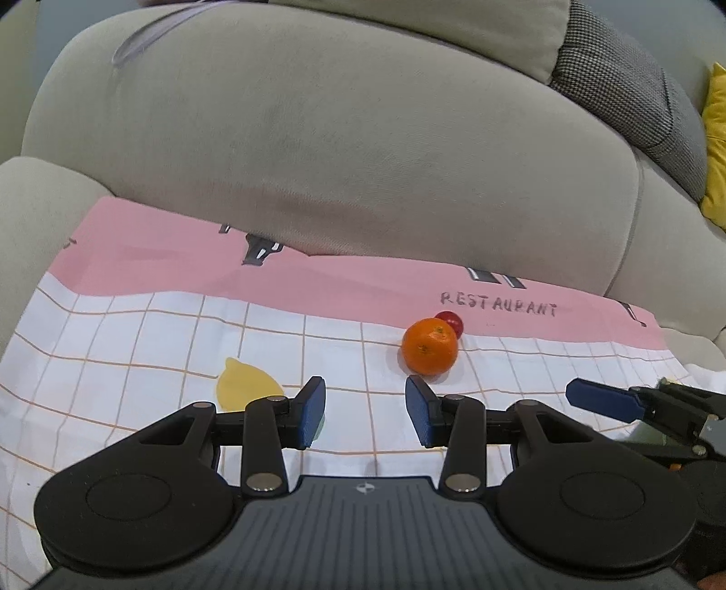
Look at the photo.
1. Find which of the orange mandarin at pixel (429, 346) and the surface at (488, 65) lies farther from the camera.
I think the surface at (488, 65).
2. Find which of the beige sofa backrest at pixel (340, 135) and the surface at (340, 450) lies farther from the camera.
I think the beige sofa backrest at pixel (340, 135).
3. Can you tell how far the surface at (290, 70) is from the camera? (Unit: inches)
Roughly 11.6 inches from the viewpoint.
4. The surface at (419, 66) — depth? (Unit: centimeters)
Looks like 31.2 centimeters.
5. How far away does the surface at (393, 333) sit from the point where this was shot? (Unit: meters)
It's about 0.294 meters away.
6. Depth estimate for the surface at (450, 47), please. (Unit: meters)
Roughly 0.324 meters.
